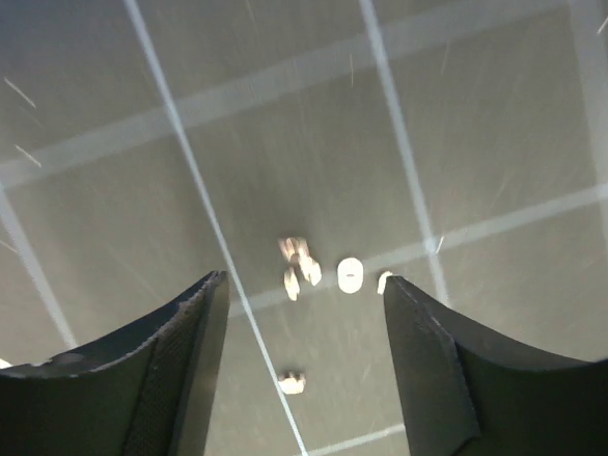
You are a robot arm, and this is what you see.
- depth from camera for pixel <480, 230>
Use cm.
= 22.8
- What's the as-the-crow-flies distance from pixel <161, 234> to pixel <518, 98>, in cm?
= 20.6
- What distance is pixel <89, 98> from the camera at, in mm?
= 212
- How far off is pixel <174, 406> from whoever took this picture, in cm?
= 9.1
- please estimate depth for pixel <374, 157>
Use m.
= 0.219
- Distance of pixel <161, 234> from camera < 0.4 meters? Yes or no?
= Yes.
